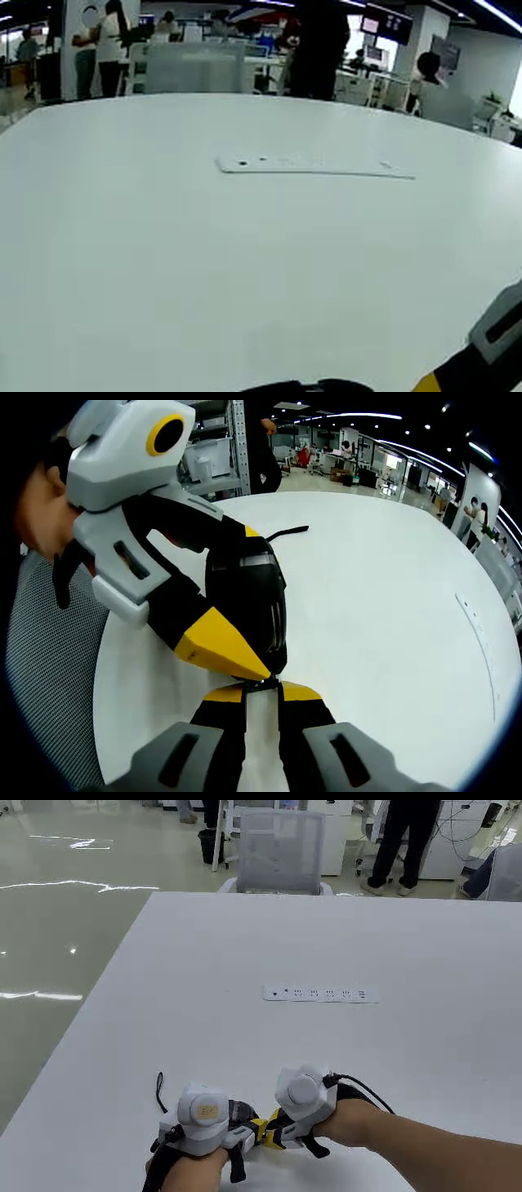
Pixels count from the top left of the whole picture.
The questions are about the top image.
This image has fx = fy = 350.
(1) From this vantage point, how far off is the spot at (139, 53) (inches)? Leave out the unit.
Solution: 108.1
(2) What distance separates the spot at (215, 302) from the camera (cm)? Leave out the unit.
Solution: 21.5
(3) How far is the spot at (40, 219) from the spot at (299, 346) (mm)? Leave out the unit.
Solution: 273
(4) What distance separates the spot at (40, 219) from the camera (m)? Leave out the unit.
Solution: 0.291
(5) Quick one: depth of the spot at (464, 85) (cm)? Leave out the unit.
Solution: 590.6
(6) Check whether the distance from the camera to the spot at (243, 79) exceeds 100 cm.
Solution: yep
